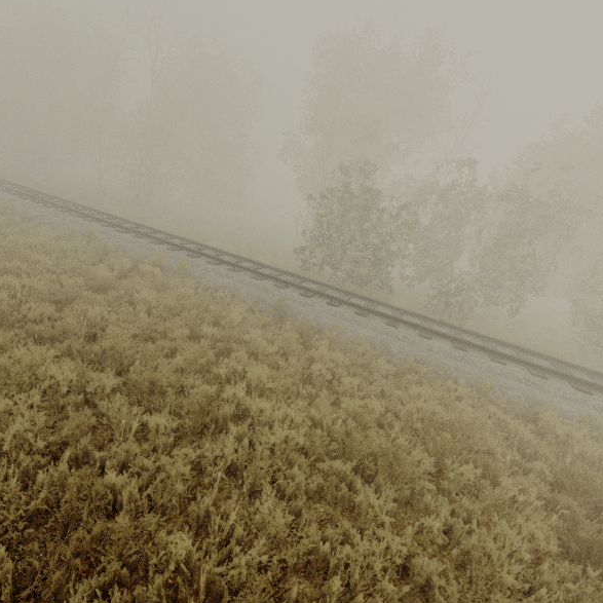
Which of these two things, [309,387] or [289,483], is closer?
[289,483]

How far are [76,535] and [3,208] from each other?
666 inches

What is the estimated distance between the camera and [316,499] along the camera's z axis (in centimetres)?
426

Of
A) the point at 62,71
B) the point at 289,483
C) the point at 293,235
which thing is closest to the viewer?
the point at 289,483

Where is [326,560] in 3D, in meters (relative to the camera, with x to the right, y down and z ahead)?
(0.25, 2.65, 3.38)

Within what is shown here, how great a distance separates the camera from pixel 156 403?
4.82 metres

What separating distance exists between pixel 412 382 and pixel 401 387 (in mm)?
440

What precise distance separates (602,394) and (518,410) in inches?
123

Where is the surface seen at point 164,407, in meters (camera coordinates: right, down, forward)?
(-2.06, 1.59, 4.88)

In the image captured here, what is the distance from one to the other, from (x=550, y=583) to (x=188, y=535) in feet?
13.0

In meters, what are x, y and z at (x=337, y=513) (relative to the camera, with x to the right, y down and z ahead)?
(0.41, 2.48, 3.87)

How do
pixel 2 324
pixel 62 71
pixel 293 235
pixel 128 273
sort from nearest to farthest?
pixel 2 324
pixel 128 273
pixel 293 235
pixel 62 71

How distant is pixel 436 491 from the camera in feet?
16.2

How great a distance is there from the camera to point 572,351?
1469cm

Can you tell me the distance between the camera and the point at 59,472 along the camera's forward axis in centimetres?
332

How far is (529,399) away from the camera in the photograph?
25.9ft

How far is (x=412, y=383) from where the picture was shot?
734 centimetres

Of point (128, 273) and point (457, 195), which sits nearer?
point (128, 273)

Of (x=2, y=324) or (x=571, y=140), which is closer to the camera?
(x=2, y=324)

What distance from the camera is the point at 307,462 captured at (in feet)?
14.9

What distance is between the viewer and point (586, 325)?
1379cm

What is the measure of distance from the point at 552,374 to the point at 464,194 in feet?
35.2

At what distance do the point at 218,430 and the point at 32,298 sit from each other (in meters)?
5.35
